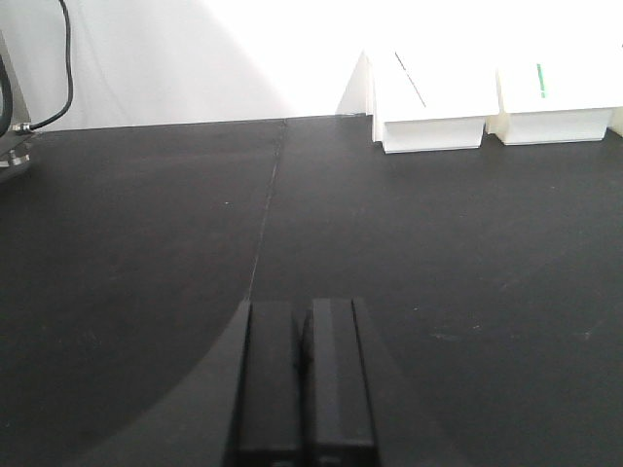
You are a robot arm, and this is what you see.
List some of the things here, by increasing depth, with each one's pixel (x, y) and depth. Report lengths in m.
white bin: [569, 101], 0.611 m
white bin: [420, 103], 0.693 m

